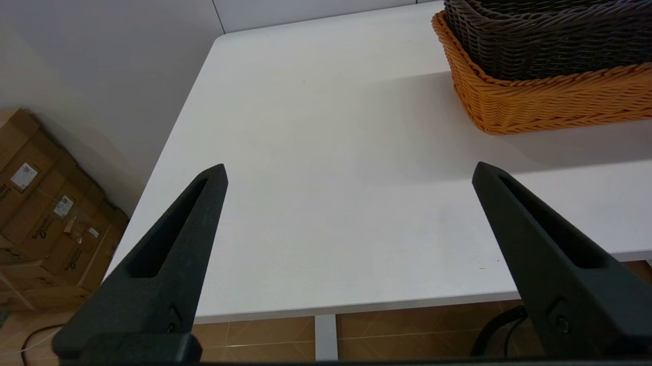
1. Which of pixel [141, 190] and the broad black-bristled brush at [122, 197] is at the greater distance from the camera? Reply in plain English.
I'd need a view that shows the broad black-bristled brush, and this one doesn't.
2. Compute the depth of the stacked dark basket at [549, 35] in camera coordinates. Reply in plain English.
In this image, the depth of the stacked dark basket at [549, 35] is roughly 31.1cm.
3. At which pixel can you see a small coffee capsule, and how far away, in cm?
The camera can't see the small coffee capsule from here.
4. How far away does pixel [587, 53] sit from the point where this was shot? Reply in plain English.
The distance between the camera and pixel [587, 53] comes out to 32.3cm.
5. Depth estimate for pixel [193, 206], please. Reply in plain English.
Measured from the camera, pixel [193, 206] is 9.7cm away.
